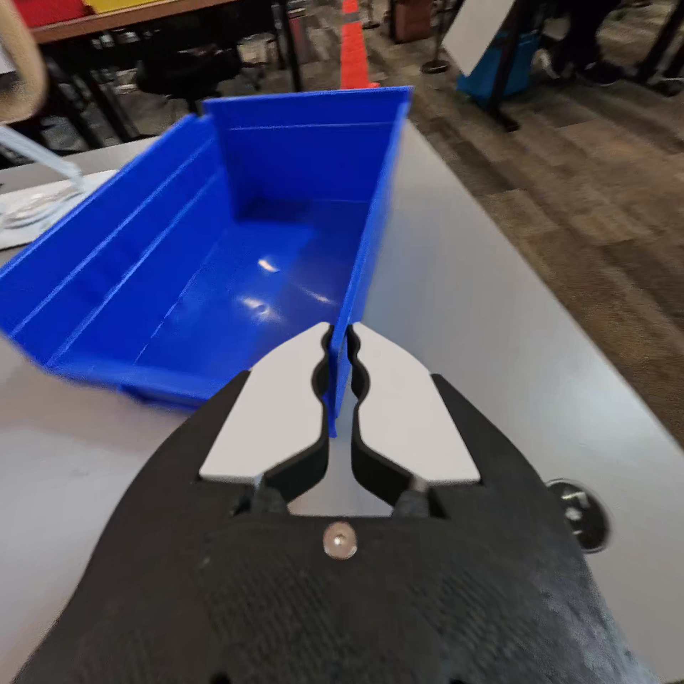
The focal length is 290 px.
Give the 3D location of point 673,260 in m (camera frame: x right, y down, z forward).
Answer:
(1.276, -0.315, 1.106)

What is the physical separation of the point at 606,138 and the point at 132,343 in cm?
245.3

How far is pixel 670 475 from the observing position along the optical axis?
16.1 centimetres

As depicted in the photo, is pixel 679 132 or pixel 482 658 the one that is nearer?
pixel 482 658

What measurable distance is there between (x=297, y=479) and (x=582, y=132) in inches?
98.29

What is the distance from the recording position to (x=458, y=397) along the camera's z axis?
0.09 meters

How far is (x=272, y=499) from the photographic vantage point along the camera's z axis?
59 millimetres

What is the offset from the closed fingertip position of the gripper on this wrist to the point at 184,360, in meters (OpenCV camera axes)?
(-0.134, 0.022, 0.099)

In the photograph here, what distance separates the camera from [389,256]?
11.28 inches

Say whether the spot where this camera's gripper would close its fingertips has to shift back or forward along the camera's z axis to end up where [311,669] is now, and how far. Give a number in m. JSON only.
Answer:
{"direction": "back", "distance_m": 0.108}

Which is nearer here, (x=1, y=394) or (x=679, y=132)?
(x=1, y=394)

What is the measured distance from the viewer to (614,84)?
1.99 metres

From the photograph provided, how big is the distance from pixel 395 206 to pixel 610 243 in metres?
1.38

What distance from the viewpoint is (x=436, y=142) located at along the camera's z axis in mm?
1826

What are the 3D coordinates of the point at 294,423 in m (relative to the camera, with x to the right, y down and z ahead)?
(-0.013, 0.022, 0.078)

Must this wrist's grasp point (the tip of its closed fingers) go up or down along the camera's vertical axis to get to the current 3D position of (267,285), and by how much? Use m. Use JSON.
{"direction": "up", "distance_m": 0.049}

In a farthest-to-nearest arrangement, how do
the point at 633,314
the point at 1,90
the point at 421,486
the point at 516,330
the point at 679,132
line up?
the point at 679,132 → the point at 633,314 → the point at 1,90 → the point at 516,330 → the point at 421,486

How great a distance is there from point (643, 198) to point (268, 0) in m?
1.85

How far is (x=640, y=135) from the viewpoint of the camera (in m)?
1.59

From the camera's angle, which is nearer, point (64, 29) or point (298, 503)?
point (298, 503)

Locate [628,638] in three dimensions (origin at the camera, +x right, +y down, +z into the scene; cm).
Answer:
(12.9, 13.4, 12.9)

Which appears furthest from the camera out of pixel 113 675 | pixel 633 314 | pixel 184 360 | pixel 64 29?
pixel 64 29

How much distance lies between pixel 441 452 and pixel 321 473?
0.03 metres

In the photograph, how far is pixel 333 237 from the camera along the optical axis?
1.024ft

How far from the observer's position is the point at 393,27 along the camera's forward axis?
319.2 centimetres

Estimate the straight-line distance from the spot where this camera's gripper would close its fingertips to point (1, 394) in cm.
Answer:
31.6

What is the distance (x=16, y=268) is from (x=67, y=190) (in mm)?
385
